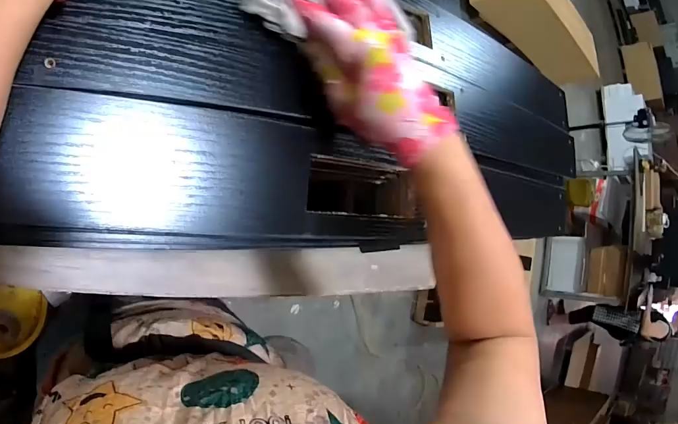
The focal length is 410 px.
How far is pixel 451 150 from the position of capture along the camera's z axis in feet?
0.928

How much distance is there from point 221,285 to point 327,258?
0.603 ft

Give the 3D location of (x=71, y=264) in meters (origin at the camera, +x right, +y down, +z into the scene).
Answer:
(-0.305, 0.066, 0.394)

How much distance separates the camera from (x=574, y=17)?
2077 millimetres

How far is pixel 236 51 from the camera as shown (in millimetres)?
276

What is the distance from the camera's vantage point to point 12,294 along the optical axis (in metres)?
0.647

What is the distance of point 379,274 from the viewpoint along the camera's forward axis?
696 millimetres

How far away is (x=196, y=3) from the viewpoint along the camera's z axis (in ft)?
0.832

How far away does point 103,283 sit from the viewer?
416mm

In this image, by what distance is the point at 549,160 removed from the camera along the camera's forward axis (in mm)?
1355

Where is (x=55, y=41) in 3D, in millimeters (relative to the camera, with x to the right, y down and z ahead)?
(-173, -108, 192)

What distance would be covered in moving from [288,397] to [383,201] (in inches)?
10.04

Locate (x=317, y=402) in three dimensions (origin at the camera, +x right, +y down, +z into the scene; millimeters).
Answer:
(-8, 121, 238)

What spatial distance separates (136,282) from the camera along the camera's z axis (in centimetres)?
43.9
